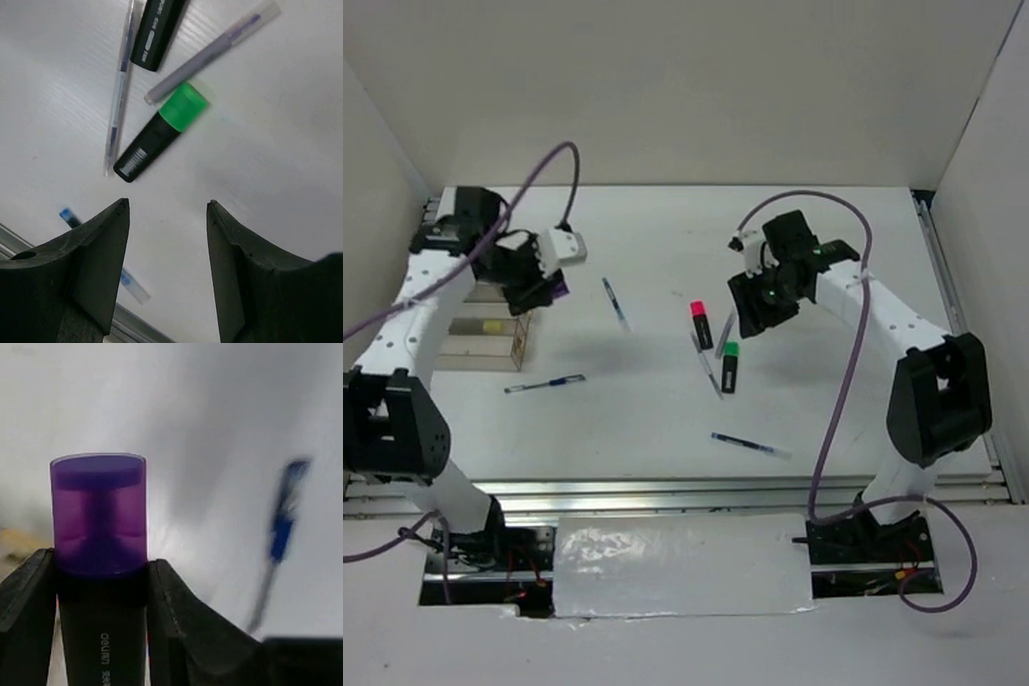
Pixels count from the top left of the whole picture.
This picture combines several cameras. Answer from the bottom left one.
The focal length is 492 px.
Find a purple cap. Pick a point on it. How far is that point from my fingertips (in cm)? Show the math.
Where the fingertips would meet: at (101, 566), depth ≈ 14.9 cm
Purple cap: at (98, 508), depth ≈ 12.9 cm
Forward = object depth - fingertip depth = 12.9 - 14.9 = -2.0 cm
Right of the fingertips ≈ 0.0 cm
Down from the fingertips ≈ -1.8 cm
Straight-line distance = √(forward² + right² + down²) = √((-2.0)² + 0.0² + (-1.8)²) = 2.7 cm
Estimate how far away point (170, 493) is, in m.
0.31
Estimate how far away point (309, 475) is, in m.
0.29
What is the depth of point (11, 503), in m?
0.33
